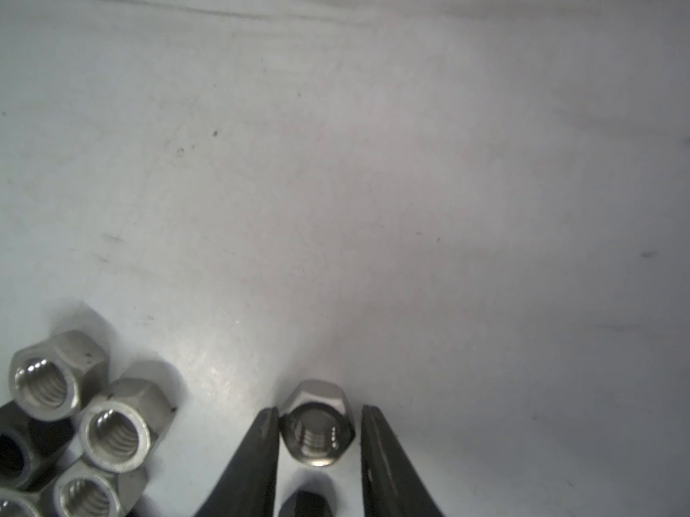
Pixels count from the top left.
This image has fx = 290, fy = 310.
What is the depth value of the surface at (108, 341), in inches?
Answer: The surface at (108, 341) sits about 3.6 inches away.
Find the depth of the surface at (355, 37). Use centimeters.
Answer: I'd estimate 8.3 centimeters.
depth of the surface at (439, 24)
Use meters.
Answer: Looks like 0.083 meters.
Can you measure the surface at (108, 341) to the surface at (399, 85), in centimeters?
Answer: My estimate is 12.0 centimeters.
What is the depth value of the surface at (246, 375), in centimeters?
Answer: Depth: 9.3 centimeters.
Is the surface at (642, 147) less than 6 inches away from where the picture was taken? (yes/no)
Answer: Yes
